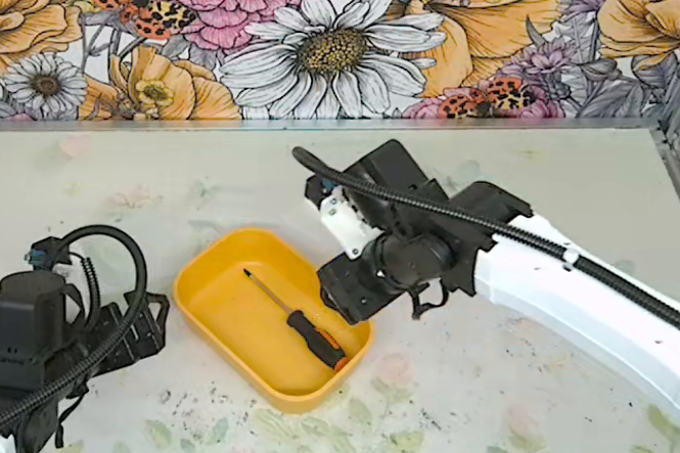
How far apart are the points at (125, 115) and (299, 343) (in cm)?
51.5
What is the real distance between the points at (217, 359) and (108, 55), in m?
0.505
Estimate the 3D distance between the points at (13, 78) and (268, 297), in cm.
54.2
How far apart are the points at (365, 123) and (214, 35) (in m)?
0.300
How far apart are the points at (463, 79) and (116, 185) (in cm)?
56.3
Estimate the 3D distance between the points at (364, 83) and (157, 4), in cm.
34.1
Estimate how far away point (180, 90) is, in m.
1.236
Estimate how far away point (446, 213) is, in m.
0.573
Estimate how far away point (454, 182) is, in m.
1.170
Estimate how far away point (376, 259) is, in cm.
72.8
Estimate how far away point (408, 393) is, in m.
0.949
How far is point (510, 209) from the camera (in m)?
0.609
